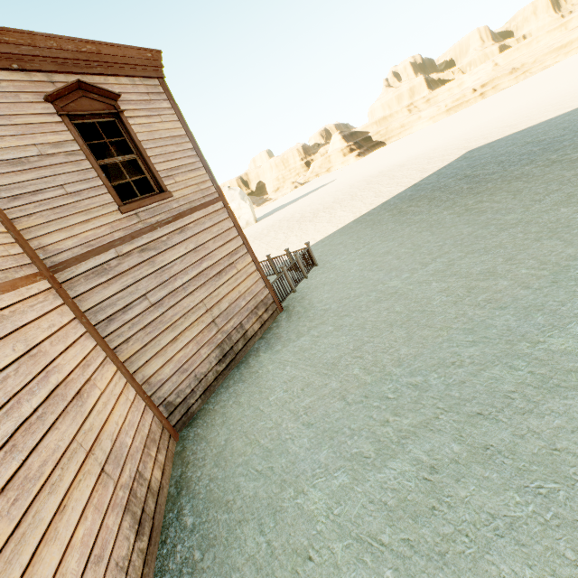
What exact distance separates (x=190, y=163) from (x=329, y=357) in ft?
18.4

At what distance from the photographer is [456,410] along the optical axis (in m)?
3.58

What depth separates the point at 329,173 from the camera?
79938 mm

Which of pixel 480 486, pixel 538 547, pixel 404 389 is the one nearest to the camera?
pixel 538 547

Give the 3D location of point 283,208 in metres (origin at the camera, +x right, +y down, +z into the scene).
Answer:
(-0.95, -13.13, 46.94)

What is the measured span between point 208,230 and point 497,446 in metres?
6.61

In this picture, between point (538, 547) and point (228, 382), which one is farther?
point (228, 382)

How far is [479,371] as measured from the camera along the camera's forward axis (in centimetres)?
393

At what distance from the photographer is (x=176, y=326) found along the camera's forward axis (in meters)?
6.01

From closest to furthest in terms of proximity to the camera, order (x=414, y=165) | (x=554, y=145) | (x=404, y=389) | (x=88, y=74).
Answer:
(x=404, y=389)
(x=88, y=74)
(x=554, y=145)
(x=414, y=165)

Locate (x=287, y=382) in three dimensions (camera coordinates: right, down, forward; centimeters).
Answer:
(-3, 181, 559)

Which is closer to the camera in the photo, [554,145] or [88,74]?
[88,74]

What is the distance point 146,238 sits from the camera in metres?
5.83

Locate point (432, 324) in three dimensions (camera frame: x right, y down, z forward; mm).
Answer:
(2585, 644, 5219)

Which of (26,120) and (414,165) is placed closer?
(26,120)

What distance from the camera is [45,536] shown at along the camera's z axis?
2559 mm

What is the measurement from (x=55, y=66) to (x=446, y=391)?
26.7ft

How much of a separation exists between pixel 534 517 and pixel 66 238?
266 inches

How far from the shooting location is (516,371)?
3691 mm

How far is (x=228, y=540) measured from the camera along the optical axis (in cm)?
340

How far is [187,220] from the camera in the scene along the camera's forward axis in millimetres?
6684

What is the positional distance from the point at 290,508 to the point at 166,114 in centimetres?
798

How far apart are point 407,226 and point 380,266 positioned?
10.8 ft
